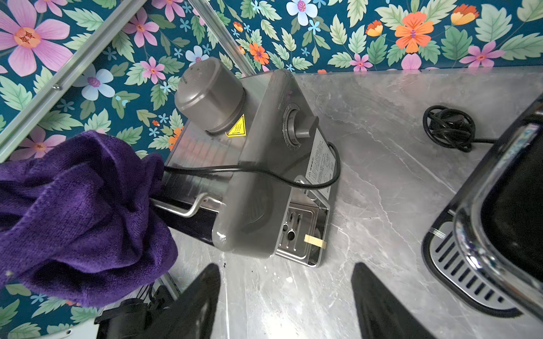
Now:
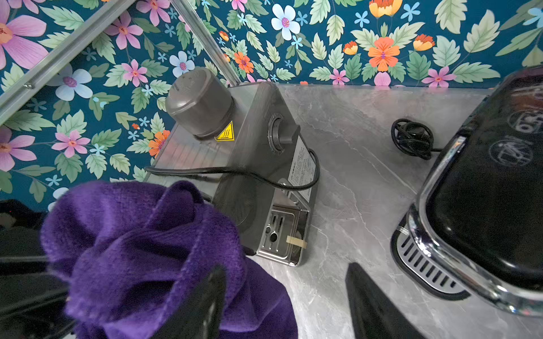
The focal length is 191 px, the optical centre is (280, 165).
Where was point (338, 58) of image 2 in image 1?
[359, 41]
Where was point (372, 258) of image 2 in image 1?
[400, 262]
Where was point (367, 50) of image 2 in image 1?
[394, 29]
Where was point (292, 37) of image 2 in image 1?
[309, 22]
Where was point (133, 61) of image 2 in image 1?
[151, 58]
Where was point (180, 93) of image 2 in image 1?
[188, 86]
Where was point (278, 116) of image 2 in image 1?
[294, 107]
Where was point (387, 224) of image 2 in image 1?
[418, 225]
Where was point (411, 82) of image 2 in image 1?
[446, 63]
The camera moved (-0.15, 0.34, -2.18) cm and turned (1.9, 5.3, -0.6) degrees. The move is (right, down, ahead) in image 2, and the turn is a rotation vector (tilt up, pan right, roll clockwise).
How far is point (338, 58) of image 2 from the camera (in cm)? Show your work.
In image 1: (359, 41)
Lens distortion: small, but non-square pixels can throw off triangulation
Depth by eye: about 52.5 cm
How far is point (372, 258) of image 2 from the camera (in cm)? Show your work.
In image 1: (400, 262)
Lens distortion: small, but non-square pixels can throw off triangulation
Depth by eye: about 34.8 cm
